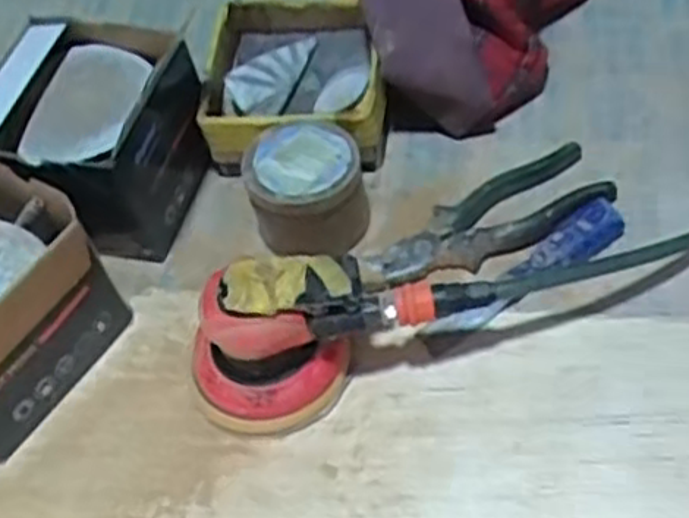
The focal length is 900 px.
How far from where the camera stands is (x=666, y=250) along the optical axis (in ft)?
1.872

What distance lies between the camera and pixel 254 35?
0.748 metres

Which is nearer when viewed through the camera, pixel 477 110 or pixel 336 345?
pixel 336 345

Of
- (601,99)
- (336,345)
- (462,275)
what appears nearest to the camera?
(336,345)

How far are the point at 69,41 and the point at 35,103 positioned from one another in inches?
2.70

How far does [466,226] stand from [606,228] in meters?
0.096

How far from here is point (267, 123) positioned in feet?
2.152

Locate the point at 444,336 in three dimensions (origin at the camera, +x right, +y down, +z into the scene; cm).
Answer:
(6.8, 5.2, 60.3)

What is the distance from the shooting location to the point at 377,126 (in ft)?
2.189

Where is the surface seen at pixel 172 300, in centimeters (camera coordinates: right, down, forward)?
(-12.3, 2.9, 65.3)

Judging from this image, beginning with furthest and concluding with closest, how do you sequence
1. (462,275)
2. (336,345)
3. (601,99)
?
1. (601,99)
2. (462,275)
3. (336,345)

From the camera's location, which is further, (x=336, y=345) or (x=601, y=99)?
(x=601, y=99)

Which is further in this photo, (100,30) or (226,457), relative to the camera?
(100,30)

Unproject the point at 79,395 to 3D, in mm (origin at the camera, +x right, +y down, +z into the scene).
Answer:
(-178, 92, 624)

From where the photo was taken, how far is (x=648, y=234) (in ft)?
1.978

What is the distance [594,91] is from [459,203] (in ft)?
0.491

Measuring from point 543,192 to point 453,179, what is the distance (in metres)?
0.070

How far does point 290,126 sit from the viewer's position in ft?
2.138

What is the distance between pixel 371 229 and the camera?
2.222 feet

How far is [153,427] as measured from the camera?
601mm

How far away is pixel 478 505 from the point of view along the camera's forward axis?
21.15 inches

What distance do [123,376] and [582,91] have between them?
1.333 ft

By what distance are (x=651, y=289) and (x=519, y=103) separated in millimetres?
182
